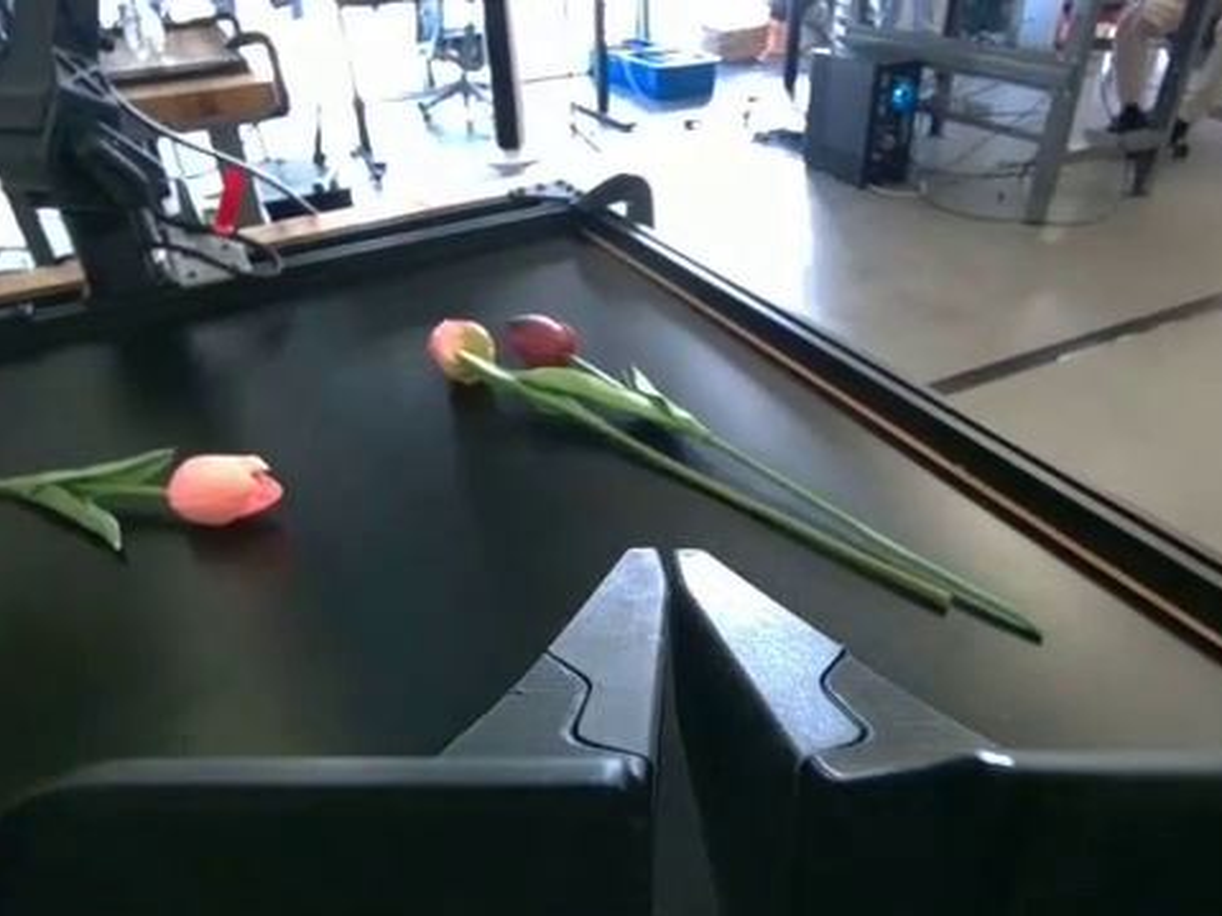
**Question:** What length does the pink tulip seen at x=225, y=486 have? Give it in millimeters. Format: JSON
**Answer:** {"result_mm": 50}

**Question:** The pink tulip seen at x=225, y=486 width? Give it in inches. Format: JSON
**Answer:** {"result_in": 1.3}

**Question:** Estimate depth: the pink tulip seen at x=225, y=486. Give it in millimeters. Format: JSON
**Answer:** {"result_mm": 380}

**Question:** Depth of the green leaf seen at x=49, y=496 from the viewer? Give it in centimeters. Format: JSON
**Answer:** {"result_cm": 40.7}

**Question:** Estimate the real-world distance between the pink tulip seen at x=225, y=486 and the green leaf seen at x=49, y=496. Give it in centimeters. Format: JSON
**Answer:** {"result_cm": 10.4}

